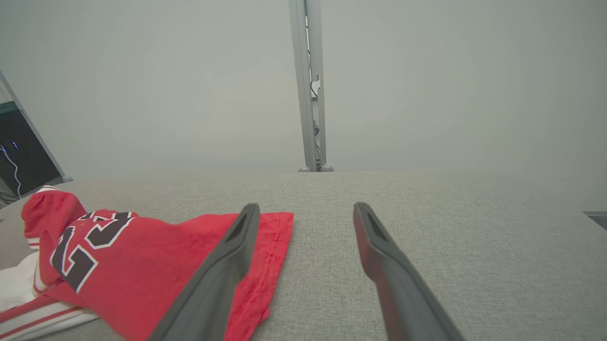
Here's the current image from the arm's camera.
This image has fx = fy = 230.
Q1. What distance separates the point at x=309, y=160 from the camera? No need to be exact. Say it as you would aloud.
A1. Seventy-five centimetres

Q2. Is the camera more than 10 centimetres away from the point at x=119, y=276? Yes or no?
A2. Yes

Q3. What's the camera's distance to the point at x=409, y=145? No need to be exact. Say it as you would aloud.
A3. Sixty-eight centimetres

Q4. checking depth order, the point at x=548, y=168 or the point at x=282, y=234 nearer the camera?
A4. The point at x=282, y=234

